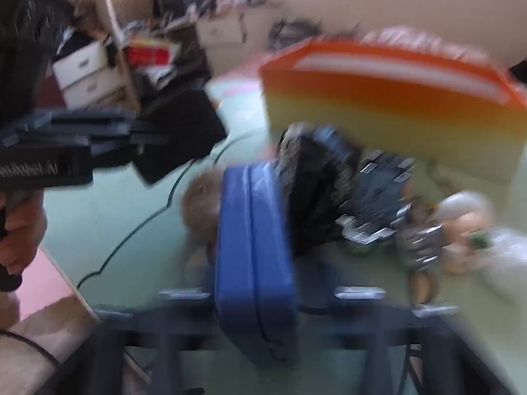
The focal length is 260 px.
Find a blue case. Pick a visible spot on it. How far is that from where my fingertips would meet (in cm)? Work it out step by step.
Where the fingertips would meet: pixel (272, 249), depth ≈ 12.9 cm
Blue case: pixel (255, 290), depth ≈ 5.7 cm
Ahead = object depth - fingertip depth = 5.7 - 12.9 = -7.2 cm
Right of the fingertips ≈ -0.5 cm
Down from the fingertips ≈ -1.0 cm
Straight-line distance = √(ahead² + right² + down²) = √((-7.2)² + (-0.5)² + (-1.0)²) = 7.3 cm
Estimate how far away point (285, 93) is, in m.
0.215
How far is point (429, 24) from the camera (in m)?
0.923
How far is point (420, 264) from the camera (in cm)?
11.1
